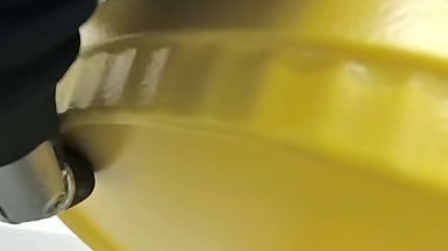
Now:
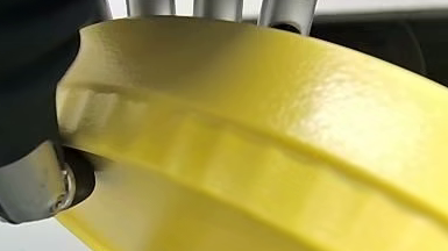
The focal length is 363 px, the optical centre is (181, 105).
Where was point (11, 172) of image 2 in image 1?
on the gripper
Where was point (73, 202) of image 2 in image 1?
on the gripper
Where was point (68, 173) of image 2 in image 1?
on the gripper
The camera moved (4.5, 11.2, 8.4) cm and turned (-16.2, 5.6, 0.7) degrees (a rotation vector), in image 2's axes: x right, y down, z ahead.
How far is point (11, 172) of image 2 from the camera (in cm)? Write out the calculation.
In image 1: it moves with the camera, so can't triangulate
Depth by eye ≈ 7.6 cm
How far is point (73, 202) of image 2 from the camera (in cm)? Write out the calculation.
In image 1: it moves with the camera, so can't triangulate
Depth by eye ≈ 10.0 cm
